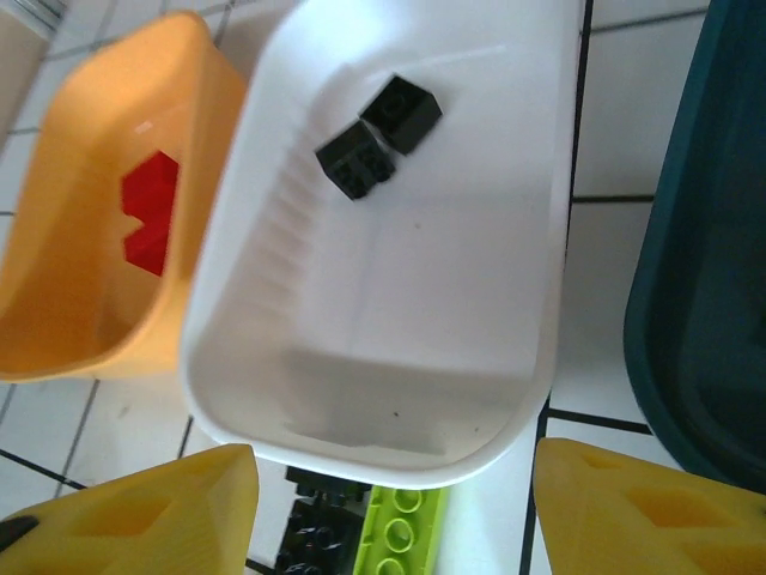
<question>If I add a logo on one half, which half makes it overlap the part of the dark teal tray located at (695, 318), left or right?</question>
<answer>Right</answer>
<question>Which side of the image, left or right, is farther from the dark teal tray located at (695, 318)?</question>
<answer>Left</answer>
